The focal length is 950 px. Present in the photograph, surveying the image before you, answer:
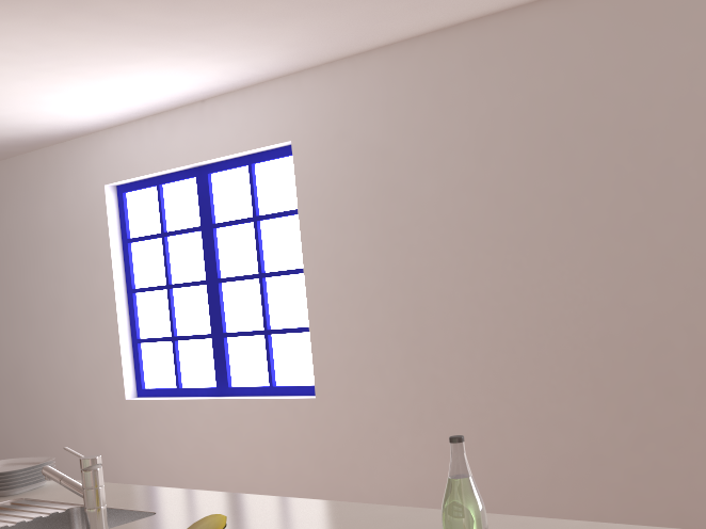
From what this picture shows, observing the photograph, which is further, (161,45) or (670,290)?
(161,45)

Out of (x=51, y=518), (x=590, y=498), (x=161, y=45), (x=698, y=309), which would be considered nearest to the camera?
(x=51, y=518)

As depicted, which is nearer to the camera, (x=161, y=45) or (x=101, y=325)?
(x=161, y=45)

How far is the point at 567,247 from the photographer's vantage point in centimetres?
422

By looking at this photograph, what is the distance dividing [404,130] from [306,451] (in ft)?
6.15

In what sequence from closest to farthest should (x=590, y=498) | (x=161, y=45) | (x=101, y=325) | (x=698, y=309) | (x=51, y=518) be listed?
(x=51, y=518)
(x=698, y=309)
(x=590, y=498)
(x=161, y=45)
(x=101, y=325)

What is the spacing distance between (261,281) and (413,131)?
142 cm

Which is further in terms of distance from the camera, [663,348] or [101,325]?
[101,325]

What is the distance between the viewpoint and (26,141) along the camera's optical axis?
6.51 metres

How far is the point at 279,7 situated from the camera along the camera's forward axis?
4.07 meters

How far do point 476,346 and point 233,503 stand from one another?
2515 millimetres

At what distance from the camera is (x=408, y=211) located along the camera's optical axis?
4781 mm

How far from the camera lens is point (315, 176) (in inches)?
204

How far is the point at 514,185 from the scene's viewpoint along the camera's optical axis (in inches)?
173

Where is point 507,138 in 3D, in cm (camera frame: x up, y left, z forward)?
(59, -72, 440)

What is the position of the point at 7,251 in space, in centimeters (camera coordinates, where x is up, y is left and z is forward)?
(10, 256, 717)

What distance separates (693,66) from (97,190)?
13.3 ft

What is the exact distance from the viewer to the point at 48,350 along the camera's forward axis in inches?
271

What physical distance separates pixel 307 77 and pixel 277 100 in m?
0.25

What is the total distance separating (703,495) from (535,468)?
2.59 ft

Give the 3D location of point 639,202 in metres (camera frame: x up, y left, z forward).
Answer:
(0.27, -1.22, 4.00)

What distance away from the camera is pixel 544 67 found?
4270 mm

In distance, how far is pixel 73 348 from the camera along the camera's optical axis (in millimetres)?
6695
